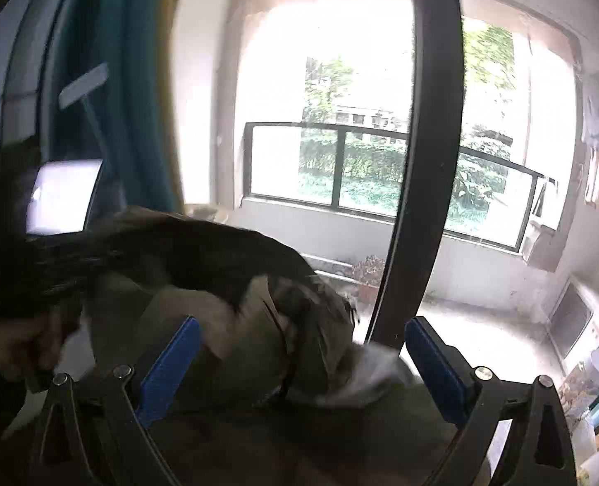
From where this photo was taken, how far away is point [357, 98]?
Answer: 1457 millimetres
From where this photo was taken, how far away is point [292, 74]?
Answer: 1519 millimetres
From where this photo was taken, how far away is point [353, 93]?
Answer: 1456 millimetres
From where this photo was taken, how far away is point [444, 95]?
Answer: 256 millimetres
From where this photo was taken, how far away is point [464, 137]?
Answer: 1282 millimetres
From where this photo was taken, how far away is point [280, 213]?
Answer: 1813 millimetres
